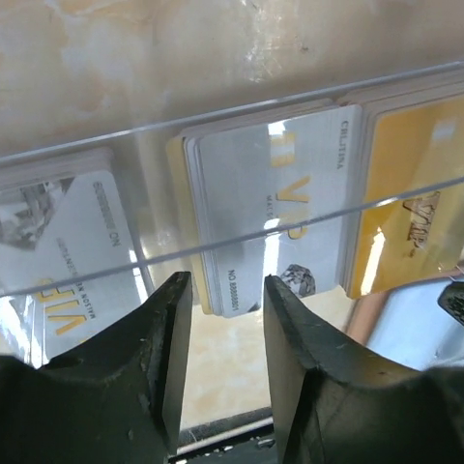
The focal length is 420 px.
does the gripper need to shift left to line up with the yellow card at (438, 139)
No
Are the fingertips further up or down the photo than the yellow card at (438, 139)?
Down
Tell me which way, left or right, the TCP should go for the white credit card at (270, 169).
right
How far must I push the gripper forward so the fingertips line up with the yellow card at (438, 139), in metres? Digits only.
0.031
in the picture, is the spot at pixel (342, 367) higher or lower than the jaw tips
Lower
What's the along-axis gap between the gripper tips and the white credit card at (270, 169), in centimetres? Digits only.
2.3
